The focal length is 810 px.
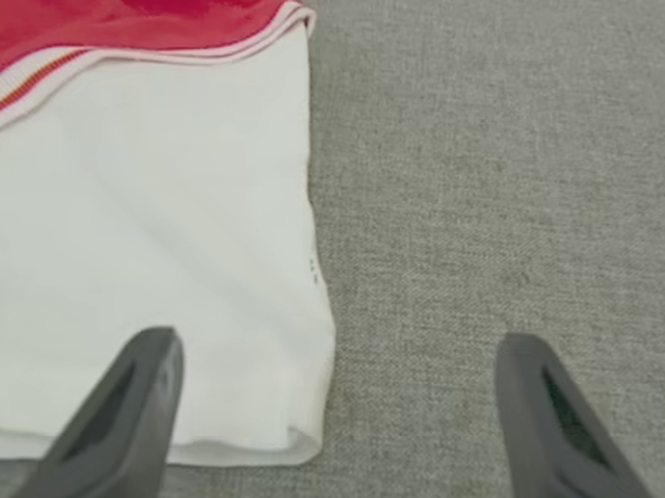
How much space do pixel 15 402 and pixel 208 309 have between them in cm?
4.2

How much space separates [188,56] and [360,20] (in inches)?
2.95

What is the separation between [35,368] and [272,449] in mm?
50

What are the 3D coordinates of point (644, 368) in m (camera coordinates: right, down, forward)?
(0.069, 0.026, 0.177)

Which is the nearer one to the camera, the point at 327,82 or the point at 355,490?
the point at 355,490

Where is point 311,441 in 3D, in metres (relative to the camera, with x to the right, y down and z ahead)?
(-0.004, 0.037, 0.155)

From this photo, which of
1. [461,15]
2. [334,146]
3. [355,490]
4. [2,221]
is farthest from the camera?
[461,15]

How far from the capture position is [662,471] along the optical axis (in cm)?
16.2

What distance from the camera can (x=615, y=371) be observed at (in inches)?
6.94

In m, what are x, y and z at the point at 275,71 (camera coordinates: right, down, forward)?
(-0.015, -0.048, 0.213)

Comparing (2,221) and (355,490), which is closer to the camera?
(355,490)

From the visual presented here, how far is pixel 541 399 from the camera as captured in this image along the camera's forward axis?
0.092m

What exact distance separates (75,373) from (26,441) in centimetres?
1.6

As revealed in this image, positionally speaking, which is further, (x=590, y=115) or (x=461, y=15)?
(x=461, y=15)

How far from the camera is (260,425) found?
15.5 centimetres

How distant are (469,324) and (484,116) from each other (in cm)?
7.7

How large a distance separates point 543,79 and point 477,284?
0.301 ft

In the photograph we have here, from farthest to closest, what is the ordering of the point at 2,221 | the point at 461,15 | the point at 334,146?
1. the point at 461,15
2. the point at 334,146
3. the point at 2,221

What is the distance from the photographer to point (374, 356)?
17.5cm

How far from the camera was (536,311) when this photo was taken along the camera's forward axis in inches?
7.31

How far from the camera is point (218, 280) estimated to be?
17.5 cm

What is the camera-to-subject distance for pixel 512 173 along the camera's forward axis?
21.6cm

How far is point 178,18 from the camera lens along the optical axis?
0.753ft
